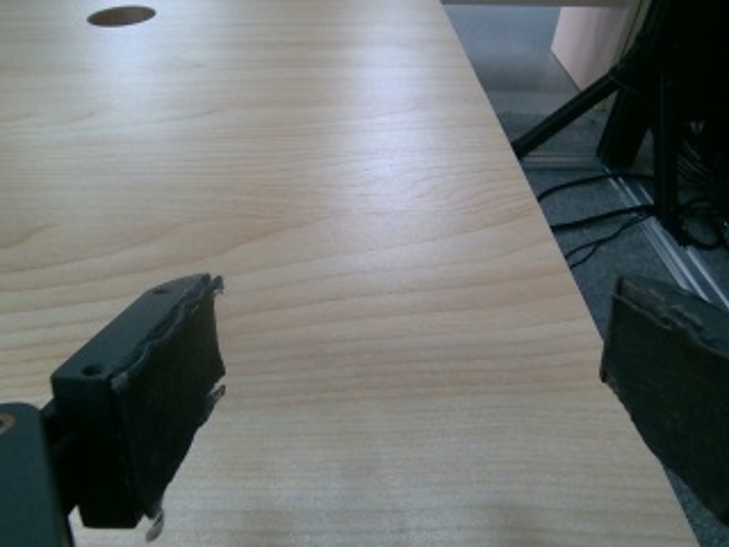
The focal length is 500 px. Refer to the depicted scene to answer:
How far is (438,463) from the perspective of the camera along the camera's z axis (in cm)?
12.6

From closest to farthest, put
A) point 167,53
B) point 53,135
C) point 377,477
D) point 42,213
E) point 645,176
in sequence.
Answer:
1. point 377,477
2. point 42,213
3. point 53,135
4. point 167,53
5. point 645,176

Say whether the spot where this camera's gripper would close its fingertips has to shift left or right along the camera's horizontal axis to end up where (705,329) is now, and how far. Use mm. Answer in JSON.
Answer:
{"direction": "right", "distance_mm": 39}

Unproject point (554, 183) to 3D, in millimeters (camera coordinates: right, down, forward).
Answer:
(556, -263, 1437)

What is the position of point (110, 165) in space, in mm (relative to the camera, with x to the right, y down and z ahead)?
(-117, -50, 228)

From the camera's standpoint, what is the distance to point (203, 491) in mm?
121

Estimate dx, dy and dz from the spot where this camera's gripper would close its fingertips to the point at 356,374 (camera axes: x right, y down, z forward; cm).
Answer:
(-1.2, 2.3, 3.3)

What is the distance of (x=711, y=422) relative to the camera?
0.223 ft

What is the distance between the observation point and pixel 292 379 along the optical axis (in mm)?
144

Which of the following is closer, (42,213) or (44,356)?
(44,356)

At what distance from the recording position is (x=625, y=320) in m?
0.085

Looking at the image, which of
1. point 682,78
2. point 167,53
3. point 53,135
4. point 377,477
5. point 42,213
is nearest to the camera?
point 377,477

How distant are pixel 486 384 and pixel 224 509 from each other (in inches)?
3.04

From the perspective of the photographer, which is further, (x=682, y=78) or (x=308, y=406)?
(x=682, y=78)

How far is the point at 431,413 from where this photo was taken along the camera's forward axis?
0.136m

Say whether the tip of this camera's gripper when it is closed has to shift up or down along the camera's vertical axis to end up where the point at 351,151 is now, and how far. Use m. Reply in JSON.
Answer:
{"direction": "up", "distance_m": 0.065}

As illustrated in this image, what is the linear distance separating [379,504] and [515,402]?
48 mm

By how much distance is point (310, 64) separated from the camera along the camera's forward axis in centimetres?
31.2

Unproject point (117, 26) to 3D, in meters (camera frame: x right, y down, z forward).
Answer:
(-0.183, -0.183, 0.365)

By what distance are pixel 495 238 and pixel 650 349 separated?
114 mm

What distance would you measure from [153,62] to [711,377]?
0.342m

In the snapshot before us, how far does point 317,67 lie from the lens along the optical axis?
1.017ft

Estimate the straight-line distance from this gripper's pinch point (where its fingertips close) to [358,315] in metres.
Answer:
0.052

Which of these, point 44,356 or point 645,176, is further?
point 645,176

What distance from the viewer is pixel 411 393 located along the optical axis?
0.141 metres

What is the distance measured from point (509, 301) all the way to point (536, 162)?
1.476m

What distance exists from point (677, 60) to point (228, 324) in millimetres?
1346
